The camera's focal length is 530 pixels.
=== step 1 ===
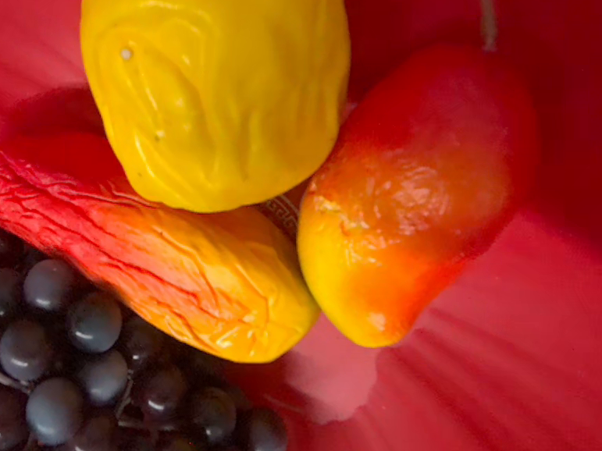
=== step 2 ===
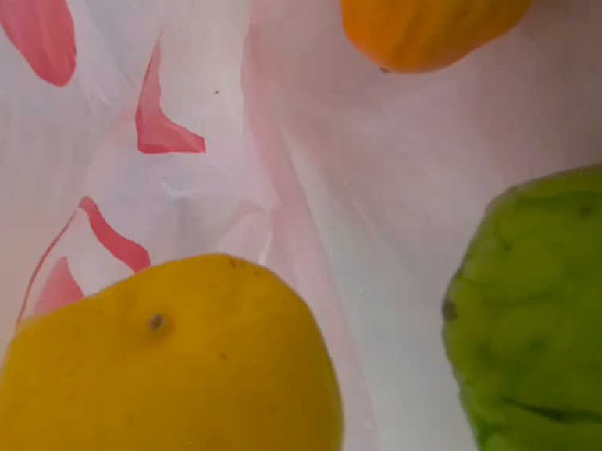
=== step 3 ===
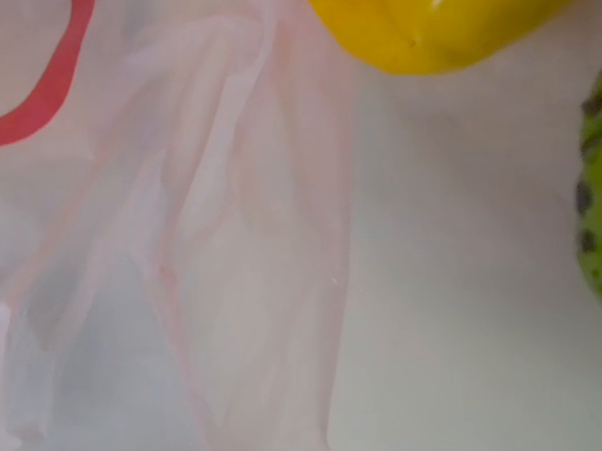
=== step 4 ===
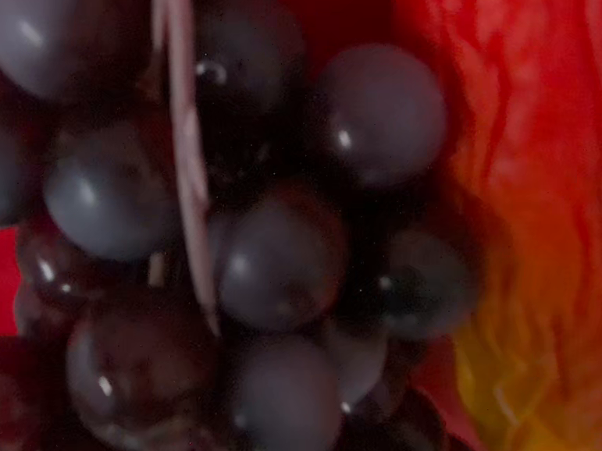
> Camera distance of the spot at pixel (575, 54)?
About 0.070 m
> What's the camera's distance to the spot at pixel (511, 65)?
About 0.071 m
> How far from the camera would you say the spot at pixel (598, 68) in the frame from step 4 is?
About 0.070 m
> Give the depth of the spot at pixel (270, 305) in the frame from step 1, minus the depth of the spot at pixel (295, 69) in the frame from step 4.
0.088 m
